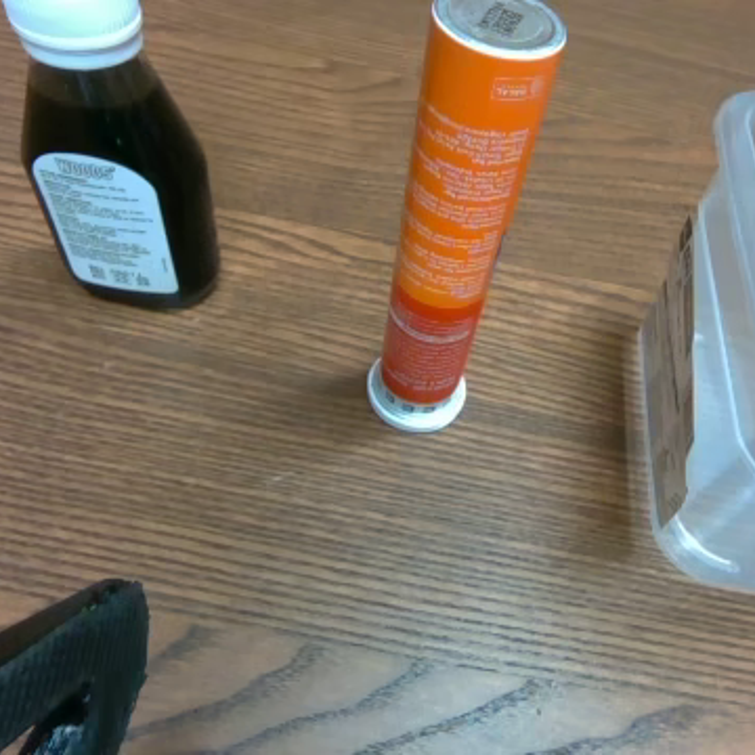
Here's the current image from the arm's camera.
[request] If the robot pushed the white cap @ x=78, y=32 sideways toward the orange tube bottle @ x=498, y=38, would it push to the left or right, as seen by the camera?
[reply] right
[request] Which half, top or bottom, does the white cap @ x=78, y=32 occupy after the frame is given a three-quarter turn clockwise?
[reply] bottom
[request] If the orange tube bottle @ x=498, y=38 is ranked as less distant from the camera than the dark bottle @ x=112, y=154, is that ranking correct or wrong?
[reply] correct
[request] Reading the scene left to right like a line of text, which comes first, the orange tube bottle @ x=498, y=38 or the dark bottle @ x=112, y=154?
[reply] the dark bottle
